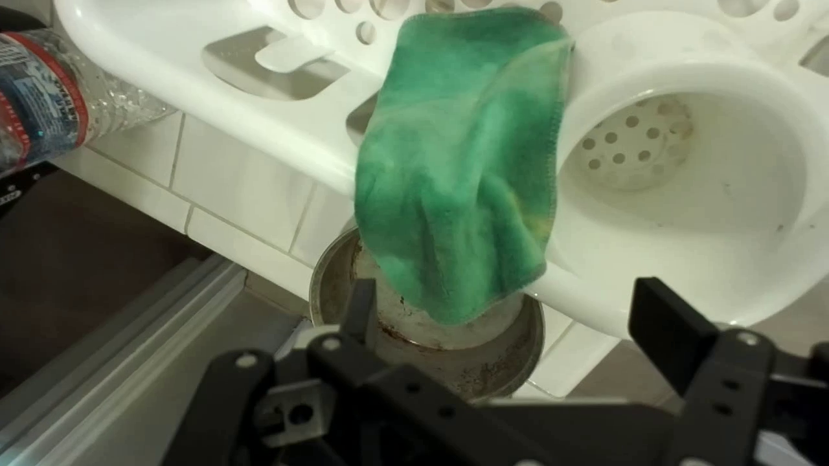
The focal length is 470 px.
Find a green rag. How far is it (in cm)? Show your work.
Location: (453, 168)
Edge pixels: (359, 153), (554, 173)
Span in pixels = sqrt((554 - 359)^2 + (173 - 153)^2) = 196 px
Physical span ≈ 7.9 cm
Depth = focal length * physical span / span in pixels = 470 * 7.9 / 196 = 18.9 cm
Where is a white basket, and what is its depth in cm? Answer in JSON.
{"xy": [193, 97], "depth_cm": 21.2}
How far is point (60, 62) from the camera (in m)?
0.245
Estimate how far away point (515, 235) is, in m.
0.189
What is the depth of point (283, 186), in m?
0.361
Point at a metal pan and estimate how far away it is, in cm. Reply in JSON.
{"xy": [466, 363], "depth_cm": 36.9}
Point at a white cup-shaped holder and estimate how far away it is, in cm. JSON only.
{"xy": [687, 142], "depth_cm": 27.2}
